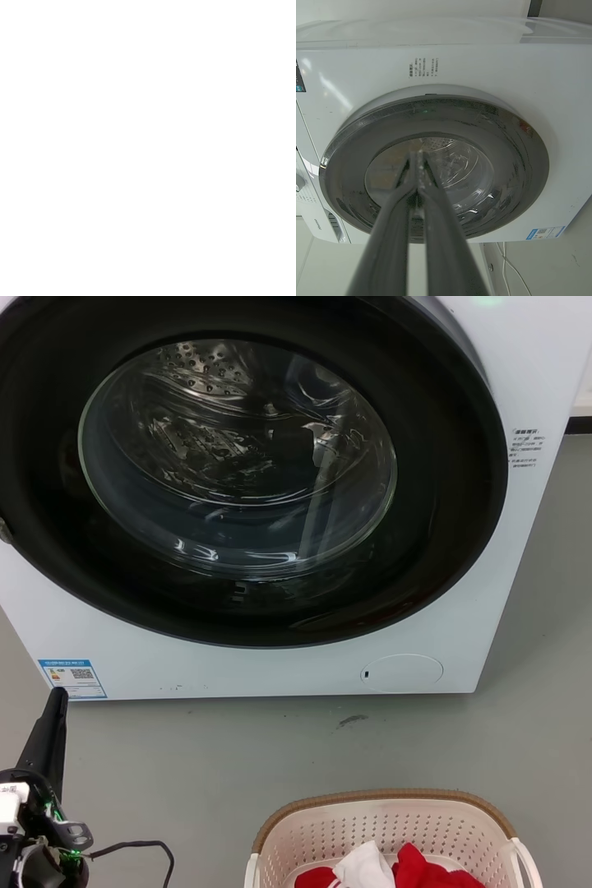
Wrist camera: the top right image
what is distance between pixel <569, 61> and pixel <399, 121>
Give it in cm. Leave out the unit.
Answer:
30.6
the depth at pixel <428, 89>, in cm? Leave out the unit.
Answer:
32.9
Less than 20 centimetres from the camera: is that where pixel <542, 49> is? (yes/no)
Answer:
no
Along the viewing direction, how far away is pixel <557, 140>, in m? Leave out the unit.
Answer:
0.475
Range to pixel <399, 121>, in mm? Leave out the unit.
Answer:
330
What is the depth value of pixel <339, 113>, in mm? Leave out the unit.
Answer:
349
